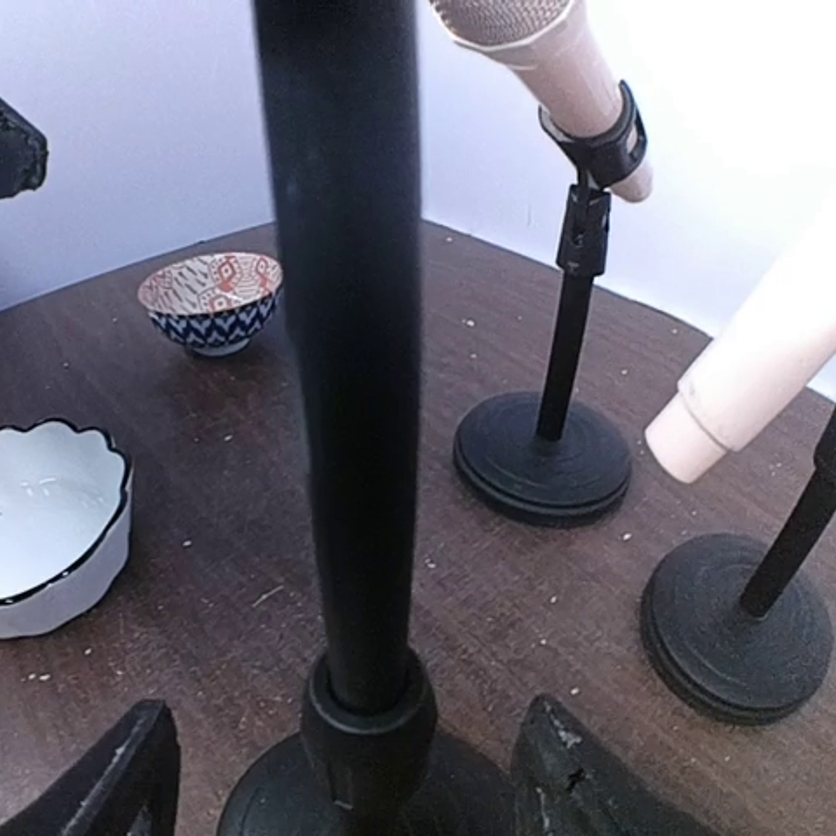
sideways offset the stand at (737, 634) vs gripper Right by 0.184 m
Suppose you drive the end effector forward by 0.04 m. Would you still come up short of the stand at (737, 634)? Write 1 for yes and 0 for no. 1
